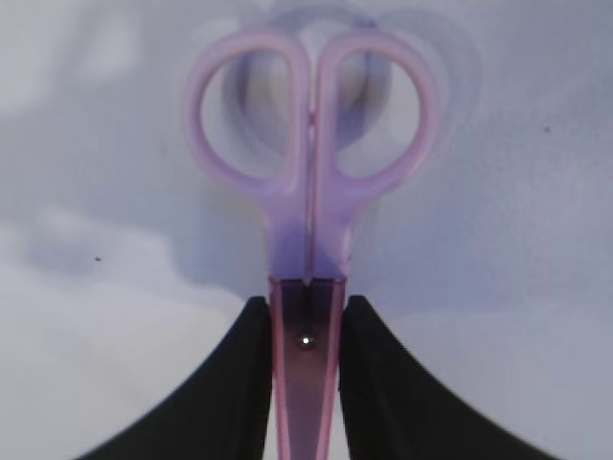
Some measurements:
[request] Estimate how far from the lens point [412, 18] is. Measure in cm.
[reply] 10.2
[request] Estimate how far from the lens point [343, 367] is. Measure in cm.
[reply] 11.0
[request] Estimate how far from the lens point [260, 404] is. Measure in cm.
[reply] 9.3
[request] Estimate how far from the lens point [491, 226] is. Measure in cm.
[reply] 12.6
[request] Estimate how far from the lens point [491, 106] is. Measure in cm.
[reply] 11.1
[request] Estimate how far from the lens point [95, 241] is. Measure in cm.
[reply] 12.2
